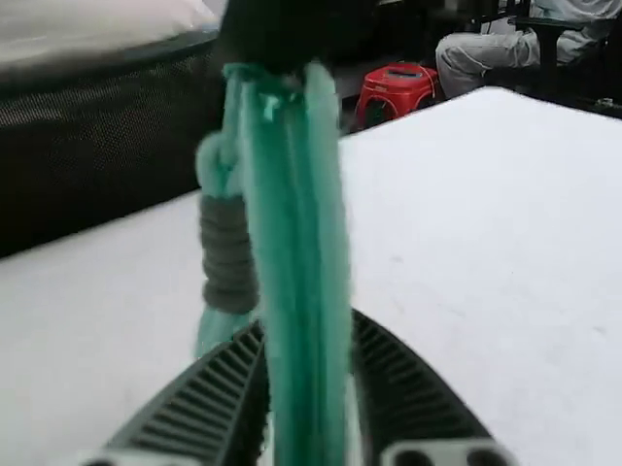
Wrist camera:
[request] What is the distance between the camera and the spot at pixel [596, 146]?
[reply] 0.400 m.
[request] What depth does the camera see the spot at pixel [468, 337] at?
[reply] 0.276 m.
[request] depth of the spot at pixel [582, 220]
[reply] 0.335 m.
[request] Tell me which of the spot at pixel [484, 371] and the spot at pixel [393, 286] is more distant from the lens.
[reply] The spot at pixel [393, 286].
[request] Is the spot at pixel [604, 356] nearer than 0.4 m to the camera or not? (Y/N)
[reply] Y.
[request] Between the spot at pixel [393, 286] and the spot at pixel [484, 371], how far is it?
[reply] 0.083 m.
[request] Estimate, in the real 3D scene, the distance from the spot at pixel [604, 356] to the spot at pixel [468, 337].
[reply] 0.074 m.
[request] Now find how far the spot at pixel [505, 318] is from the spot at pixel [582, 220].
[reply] 0.117 m.
